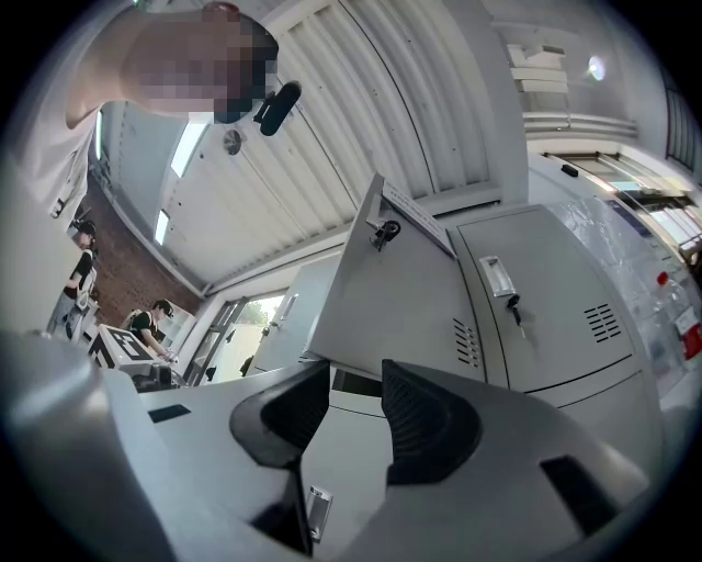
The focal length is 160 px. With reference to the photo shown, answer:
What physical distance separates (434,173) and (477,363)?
4.801 ft

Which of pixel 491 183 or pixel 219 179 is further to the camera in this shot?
pixel 219 179

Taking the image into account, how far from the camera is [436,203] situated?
1.19m

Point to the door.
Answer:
[406,295]

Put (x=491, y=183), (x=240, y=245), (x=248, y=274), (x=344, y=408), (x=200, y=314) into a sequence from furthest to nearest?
1. (x=200, y=314)
2. (x=248, y=274)
3. (x=240, y=245)
4. (x=491, y=183)
5. (x=344, y=408)

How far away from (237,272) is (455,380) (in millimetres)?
3340

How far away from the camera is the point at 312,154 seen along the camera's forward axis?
1.21m

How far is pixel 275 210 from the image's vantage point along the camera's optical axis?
1.67 metres

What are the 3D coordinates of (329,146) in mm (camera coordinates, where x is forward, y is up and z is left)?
(1151, 1100, 192)

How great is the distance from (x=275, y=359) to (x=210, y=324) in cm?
367.2

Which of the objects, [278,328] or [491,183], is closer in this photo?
[278,328]

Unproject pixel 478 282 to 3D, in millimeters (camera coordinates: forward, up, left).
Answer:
(285, -6, -251)

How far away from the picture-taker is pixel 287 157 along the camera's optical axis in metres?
1.25

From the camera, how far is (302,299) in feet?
1.77

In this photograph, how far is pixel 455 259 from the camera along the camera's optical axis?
33.8 centimetres

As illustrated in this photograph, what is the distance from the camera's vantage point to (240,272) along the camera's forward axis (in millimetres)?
2544

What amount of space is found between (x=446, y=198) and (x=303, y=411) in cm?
153.4

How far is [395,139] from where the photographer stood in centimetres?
103.6
